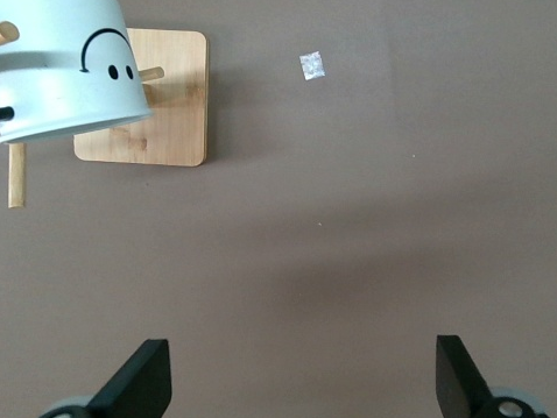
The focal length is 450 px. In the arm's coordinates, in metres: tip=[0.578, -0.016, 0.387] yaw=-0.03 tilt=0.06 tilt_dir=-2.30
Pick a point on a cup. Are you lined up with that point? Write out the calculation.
Cup: at (65, 79)
Going straight down, the gripper lands at: (338, 184)
Gap right in the image ≈ -0.152 m
Gap up in the image ≈ 0.108 m
Image right, in the arm's axes = (cos(yaw), sin(yaw)) = (cos(-0.03), sin(-0.03)) = (1.000, -0.030)
Image up, in the arm's axes = (-sin(yaw), cos(yaw)) = (0.030, 1.000)
Move = gap right × image right + gap up × image up = -0.152 × (1.000, -0.030) + 0.108 × (0.030, 1.000) = (-0.149, 0.113) m
New position = tip + move = (0.578, -0.016) + (-0.149, 0.113) = (0.429, 0.097) m
Length of the move = √((-0.149)² + 0.113²) = 0.187 m
Lined up (within 0.02 m)? 0.187 ≥ 0.02, so no
